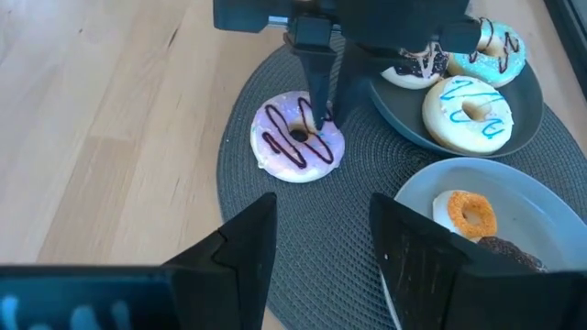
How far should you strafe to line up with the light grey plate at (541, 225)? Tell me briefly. Should be 20.9 centimeters to the right.
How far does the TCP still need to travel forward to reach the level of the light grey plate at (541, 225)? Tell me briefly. 13.0 centimeters ahead.
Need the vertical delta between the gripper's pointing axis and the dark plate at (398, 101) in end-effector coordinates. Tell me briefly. 1.0 centimeters up.
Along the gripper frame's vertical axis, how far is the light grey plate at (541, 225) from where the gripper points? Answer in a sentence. Move the gripper 8.7 centimeters down.
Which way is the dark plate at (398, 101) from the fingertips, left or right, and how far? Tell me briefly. Looks like 9.5 centimeters to the right.
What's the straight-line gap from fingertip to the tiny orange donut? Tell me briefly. Looks like 18.8 centimeters.
